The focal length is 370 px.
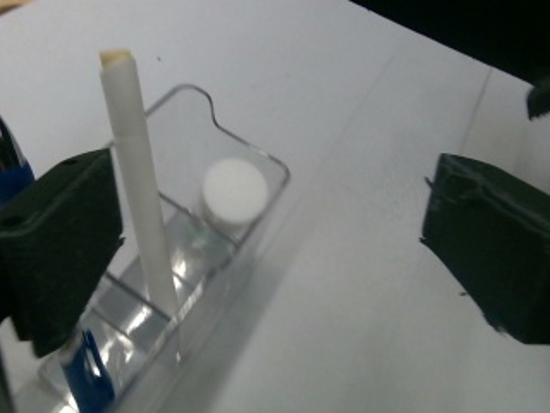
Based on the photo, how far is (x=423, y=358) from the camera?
0.740 ft

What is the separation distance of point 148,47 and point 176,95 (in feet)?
0.648

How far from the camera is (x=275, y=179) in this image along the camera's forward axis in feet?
0.550

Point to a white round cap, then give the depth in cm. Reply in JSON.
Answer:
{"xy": [234, 191], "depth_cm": 14.5}

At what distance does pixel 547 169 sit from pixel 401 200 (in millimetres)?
156

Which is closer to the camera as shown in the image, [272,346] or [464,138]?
[272,346]

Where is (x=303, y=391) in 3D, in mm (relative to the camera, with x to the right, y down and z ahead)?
(15, 99, 200)

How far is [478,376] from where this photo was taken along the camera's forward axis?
0.228m

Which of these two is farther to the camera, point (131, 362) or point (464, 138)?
point (464, 138)

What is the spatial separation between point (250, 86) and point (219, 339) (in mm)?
209

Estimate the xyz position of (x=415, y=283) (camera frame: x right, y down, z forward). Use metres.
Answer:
(0.091, 0.050, 0.251)

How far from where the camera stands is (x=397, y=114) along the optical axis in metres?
0.338

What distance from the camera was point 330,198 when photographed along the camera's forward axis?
273mm

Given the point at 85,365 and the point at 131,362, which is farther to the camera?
the point at 131,362

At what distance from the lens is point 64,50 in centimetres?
29.6

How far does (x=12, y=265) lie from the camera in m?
0.062

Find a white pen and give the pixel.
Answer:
(140, 181)

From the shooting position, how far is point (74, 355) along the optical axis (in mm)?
132

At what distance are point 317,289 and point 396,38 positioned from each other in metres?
0.305
